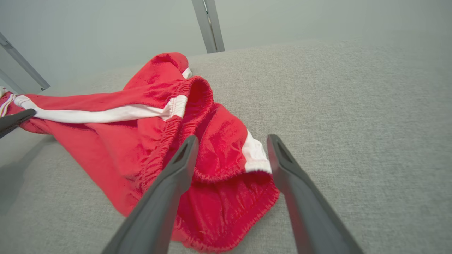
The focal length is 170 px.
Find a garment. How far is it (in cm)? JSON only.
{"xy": [121, 129], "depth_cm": 19.4}
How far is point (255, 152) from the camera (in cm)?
14.8
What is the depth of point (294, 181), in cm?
7.4
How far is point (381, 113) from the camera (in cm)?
17.2
